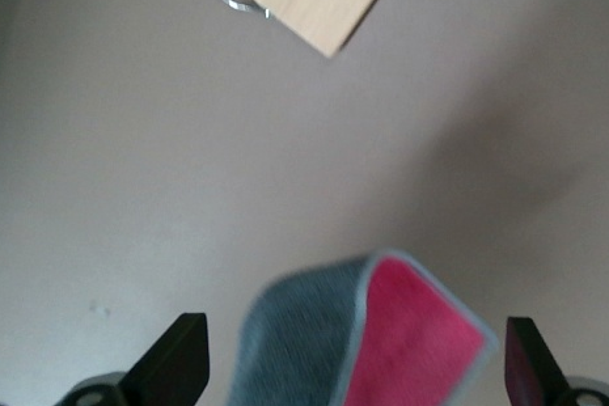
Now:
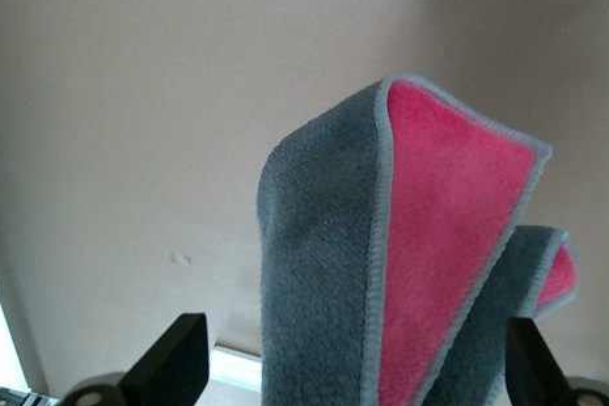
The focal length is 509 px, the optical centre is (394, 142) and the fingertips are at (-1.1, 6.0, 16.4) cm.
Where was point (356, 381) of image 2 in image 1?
out of view
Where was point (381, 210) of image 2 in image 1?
[340, 389]
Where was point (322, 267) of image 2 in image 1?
out of view
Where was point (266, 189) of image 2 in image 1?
[254, 319]
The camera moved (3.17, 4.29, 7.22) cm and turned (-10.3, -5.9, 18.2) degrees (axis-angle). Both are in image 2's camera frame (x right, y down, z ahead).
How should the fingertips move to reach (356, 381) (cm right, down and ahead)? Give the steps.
Match in image 1: out of view, so can't triangulate
Depth by eye: about 14.6 cm
Right of the camera = (x - centre x) * depth / focal length = (356 - 394) * 14.6 / 509 = -1.1 cm
Down from the camera = (y - centre y) * depth / focal length = (381 - 142) * 14.6 / 509 = 6.9 cm
From the fingertips = (right, down, depth) - fingertips = (-1.1, 6.9, 14.6) - (-1.1, 6.0, 16.4) = (0.0, 0.9, -1.8) cm
Is that point where the fingertips would close? yes
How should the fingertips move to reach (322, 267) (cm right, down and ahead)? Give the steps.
Match in image 1: out of view, so can't triangulate
Depth by eye: about 17.3 cm
Right of the camera = (x - centre x) * depth / focal length = (322 - 394) * 17.3 / 509 = -2.4 cm
Down from the camera = (y - centre y) * depth / focal length = (267 - 142) * 17.3 / 509 = 4.2 cm
From the fingertips = (right, down, depth) - fingertips = (-2.4, 4.2, 17.3) - (-1.1, 6.0, 16.4) = (-1.3, -1.8, 0.9) cm
Is that point where the fingertips would close? maybe
